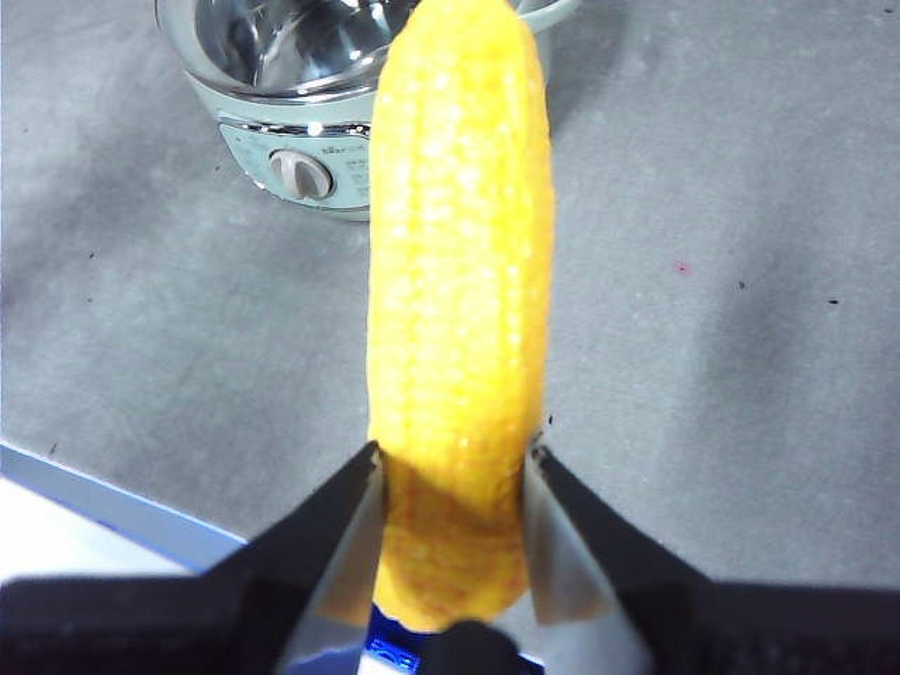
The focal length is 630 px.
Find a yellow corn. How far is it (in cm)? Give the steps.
Location: (457, 281)
Edges: (369, 314), (547, 317)
Size in pixels = √((547 - 369)² + (317 - 314)²) = 178 px
Real size ≈ 3.5 cm
Depth = focal length × real size / size in pixels = 630 × 3.5 / 178 = 12.4 cm
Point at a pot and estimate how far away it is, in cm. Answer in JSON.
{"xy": [325, 156], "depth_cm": 37.4}
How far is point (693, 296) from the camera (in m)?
0.404
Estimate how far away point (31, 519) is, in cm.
43.0
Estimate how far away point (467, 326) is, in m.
0.116
